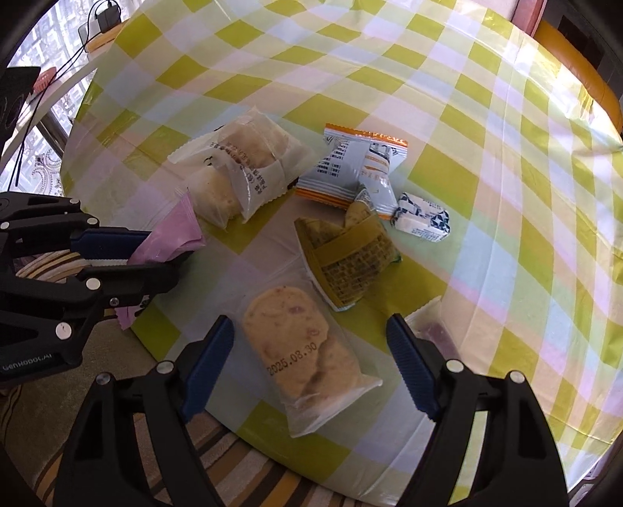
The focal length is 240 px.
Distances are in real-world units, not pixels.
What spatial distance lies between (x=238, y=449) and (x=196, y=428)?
25 millimetres

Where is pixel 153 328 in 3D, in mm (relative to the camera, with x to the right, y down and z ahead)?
(-93, 42, 116)

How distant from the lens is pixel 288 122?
0.575 feet

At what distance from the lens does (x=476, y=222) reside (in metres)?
0.147

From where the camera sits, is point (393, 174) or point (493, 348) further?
point (393, 174)

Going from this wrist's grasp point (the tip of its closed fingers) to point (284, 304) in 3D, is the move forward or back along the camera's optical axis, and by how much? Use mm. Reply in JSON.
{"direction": "back", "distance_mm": 19}

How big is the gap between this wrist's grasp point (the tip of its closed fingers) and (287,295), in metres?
0.027

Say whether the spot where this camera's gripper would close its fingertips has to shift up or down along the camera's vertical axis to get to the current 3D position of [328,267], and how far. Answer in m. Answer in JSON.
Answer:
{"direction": "up", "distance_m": 0.032}

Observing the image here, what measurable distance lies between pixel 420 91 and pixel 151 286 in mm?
316

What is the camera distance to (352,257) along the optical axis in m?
0.105

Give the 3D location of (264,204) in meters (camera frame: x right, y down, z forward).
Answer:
(-0.026, -0.030, 0.133)

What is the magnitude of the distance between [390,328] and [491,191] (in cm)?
15.9

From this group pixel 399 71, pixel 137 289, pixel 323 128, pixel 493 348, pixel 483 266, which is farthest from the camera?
pixel 399 71

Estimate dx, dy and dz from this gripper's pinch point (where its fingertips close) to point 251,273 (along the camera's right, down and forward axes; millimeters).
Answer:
(-34, -28, 1)

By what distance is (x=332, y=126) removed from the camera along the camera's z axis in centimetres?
15.1

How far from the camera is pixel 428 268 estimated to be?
0.133 metres

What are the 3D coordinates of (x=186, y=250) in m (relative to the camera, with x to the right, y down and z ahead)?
(-0.062, -0.003, 0.108)

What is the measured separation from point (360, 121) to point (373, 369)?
7.36 inches

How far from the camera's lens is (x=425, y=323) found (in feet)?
0.370

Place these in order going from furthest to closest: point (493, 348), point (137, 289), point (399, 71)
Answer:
point (399, 71)
point (493, 348)
point (137, 289)

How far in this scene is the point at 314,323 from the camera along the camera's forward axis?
106 mm

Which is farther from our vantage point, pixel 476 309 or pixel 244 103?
pixel 244 103

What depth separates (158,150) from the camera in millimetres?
167

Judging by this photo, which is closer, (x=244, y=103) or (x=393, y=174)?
(x=393, y=174)

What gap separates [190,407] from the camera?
6.0cm

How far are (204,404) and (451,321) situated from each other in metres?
0.134

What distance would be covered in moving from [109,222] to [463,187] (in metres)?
0.286
